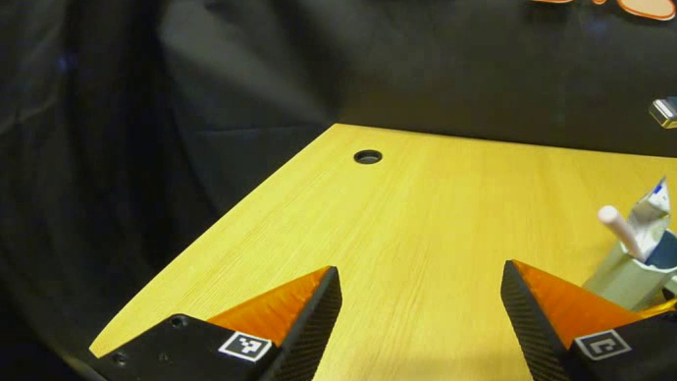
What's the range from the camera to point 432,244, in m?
0.365
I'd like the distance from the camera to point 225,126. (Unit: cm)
73.4
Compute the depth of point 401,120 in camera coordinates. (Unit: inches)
25.9
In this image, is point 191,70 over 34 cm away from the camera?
Yes.
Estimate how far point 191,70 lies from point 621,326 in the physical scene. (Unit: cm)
81.4
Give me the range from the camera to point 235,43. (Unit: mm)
602
